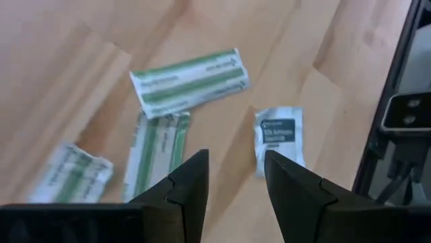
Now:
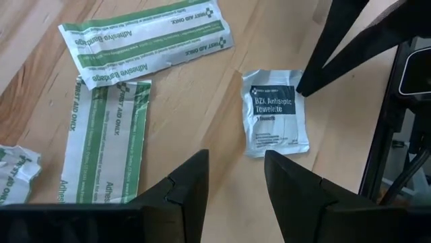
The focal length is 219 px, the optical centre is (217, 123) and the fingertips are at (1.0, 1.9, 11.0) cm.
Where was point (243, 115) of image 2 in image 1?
[255, 143]
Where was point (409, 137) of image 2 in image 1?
[389, 163]
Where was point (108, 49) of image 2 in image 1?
[161, 89]
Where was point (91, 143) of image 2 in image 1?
[145, 157]
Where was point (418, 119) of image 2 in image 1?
[397, 149]
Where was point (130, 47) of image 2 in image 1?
[177, 88]
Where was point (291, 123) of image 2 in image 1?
[291, 149]
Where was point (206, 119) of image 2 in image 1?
[226, 144]
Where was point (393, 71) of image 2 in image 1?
[378, 109]
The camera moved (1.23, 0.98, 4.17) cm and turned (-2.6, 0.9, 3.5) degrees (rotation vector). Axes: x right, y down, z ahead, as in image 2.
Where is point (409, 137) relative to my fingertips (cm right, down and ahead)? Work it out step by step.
In image 1: (389, 163)
Lens distortion: small
Without the rotation = (389, 163) rotated by (2.6, -0.9, -3.5) degrees = (384, 142)
Disparity in x = 384 - 409 = -25 px
Pixels from centre = 384 - 217 = 167 px
Depth = (focal length · move right - pixels from centre · move ahead) / disparity = (219 · 1.23 - 167 · 4.17) / (-25) = (269.37 - 696.39) / (-25) = -427.02 / (-25) = 17.1 cm
Right of the camera ≈ 15.2 cm
Down from the camera ≈ 1.1 cm
From the fingertips = (right, down, depth) - fingertips = (15.2, 1.1, 17.1) - (1.0, 1.9, 11.0) = (14.2, -0.8, 6.1) cm
If I closed now, would that point be between the fingertips? no
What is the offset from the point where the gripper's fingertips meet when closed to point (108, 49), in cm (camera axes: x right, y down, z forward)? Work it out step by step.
In image 1: (161, 89)
Lens distortion: small
Without the rotation = (161, 89) rotated by (2.6, -0.9, -3.5) degrees = (155, 82)
Disparity in x = 155 - 108 = 47 px
Pixels from centre = 155 - 217 = -62 px
Depth = (focal length · move right - pixels from centre · move ahead) / disparity = (219 · 1.23 - (-62) · 4.17) / 47 = (269.37 - (-258.54)) / 47 = 527.91 / 47 = 11.2 cm
Right of the camera = (x - centre x) · depth / focal length = (108 - 217) · 11.2 / 219 = -5.6 cm
Down from the camera = (y - centre y) · depth / focal length = (49 - 123) · 11.2 / 219 = -3.8 cm
From the fingertips = (right, down, depth) - fingertips = (-5.6, -3.8, 11.2) - (1.0, 1.9, 11.0) = (-6.6, -5.7, 0.2) cm
If I closed now, would that point be between the fingertips? no
